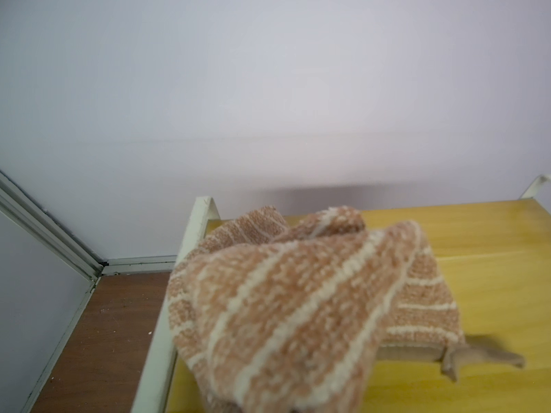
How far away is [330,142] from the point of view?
0.378m

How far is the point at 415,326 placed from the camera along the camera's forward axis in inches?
3.39

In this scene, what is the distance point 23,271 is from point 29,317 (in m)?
0.079

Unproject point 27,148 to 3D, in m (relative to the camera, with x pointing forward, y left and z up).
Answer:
(0.416, 0.398, 0.087)

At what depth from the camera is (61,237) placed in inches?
20.24

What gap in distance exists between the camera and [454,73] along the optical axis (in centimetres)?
31.0

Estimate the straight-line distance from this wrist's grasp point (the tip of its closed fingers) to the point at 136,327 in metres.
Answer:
0.519

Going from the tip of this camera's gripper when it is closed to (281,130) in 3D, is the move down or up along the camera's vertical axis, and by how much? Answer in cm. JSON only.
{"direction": "up", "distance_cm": 16.5}

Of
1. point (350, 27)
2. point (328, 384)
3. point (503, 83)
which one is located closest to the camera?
point (328, 384)

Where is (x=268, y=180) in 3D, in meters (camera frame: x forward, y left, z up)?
(0.433, 0.011, 0.043)

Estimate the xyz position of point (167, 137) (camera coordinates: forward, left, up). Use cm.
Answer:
(38.9, 16.9, 10.1)

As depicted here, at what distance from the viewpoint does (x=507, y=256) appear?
0.143 meters

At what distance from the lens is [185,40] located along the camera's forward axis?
1.022ft

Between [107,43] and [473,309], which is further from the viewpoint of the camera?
[107,43]

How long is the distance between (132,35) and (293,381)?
1.299 feet

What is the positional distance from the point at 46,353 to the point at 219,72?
0.572 m

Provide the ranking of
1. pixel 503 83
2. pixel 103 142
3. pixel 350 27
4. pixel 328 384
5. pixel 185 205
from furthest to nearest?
1. pixel 185 205
2. pixel 103 142
3. pixel 503 83
4. pixel 350 27
5. pixel 328 384

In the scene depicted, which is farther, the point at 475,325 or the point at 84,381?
the point at 84,381

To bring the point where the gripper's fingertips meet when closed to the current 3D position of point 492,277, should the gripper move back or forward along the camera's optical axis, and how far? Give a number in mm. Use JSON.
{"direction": "forward", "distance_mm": 42}

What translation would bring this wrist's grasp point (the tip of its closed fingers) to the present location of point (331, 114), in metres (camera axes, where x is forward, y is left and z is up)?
(0.258, -0.078, 0.184)

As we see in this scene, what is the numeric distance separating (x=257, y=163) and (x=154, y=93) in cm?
17.2

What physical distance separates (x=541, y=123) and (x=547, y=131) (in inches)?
0.94

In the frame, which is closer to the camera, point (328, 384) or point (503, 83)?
point (328, 384)

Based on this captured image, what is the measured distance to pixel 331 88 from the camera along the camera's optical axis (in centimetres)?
32.9

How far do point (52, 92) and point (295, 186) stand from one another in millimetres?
377

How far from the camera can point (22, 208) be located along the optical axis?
1.497 ft

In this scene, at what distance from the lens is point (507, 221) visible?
0.167 metres
